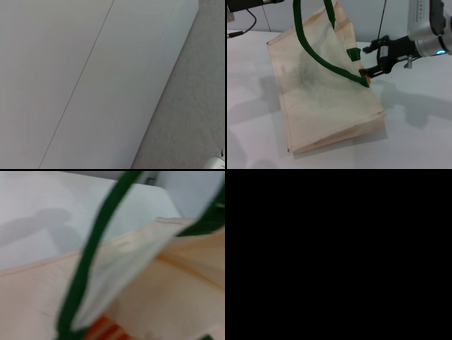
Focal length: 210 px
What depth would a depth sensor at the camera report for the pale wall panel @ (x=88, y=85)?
It's roughly 20.4 in from the lens.
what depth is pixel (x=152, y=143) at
That's 48.7 in.
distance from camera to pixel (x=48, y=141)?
Approximately 18.4 in.
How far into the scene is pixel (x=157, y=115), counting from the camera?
Pixel (x=157, y=115) sits about 48.9 in away.
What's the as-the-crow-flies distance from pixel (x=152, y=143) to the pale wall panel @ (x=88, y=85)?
About 33.3 in apart.
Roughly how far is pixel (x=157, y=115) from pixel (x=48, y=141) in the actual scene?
About 34.6 in.
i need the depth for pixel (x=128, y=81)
It's about 28.6 in away.
